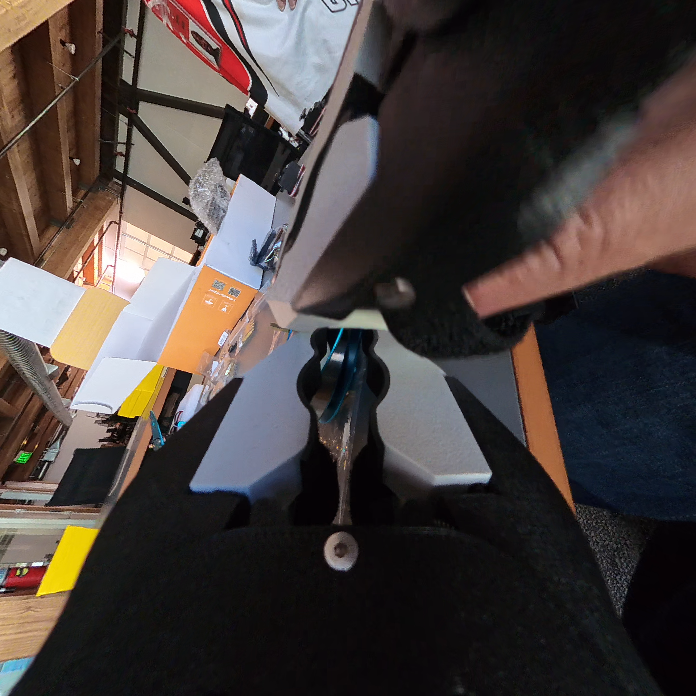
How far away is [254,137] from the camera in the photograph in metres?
1.931

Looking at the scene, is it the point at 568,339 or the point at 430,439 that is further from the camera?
the point at 568,339

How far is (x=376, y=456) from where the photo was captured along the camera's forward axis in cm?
7.7

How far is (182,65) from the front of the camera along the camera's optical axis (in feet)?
15.876

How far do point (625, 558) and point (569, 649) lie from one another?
857 millimetres

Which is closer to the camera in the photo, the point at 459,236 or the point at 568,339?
the point at 459,236

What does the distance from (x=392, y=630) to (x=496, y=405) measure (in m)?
0.090

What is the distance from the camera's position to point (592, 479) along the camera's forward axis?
9.19 inches

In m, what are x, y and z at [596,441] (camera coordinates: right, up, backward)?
(0.187, -0.070, -0.219)

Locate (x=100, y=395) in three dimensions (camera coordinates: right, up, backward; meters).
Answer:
(-0.567, -0.109, -0.671)

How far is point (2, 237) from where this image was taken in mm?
4555

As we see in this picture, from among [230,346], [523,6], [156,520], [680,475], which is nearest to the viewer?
[523,6]

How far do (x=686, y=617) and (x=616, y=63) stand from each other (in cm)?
28.7

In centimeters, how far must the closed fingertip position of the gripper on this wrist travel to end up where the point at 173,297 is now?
87.1

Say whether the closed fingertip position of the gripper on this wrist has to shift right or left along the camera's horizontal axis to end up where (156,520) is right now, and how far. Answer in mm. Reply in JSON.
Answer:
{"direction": "left", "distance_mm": 38}

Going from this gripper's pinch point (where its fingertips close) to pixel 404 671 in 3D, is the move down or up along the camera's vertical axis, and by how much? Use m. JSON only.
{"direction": "down", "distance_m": 0.057}

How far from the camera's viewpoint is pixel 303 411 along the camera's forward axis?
8.2cm

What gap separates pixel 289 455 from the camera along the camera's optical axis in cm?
7.0

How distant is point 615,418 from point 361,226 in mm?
261

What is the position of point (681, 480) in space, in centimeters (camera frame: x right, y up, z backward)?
(22.2, -8.8, -19.5)

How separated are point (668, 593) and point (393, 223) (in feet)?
1.012

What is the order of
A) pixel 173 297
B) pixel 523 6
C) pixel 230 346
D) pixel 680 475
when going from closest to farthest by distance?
pixel 523 6, pixel 680 475, pixel 230 346, pixel 173 297

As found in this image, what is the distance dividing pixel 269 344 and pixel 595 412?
0.313 meters

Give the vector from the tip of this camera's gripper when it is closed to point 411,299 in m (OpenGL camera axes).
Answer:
(0.010, -0.007, 0.105)

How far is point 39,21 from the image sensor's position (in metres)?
2.815

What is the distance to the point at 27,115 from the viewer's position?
4.083 m

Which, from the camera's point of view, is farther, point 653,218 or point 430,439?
point 430,439
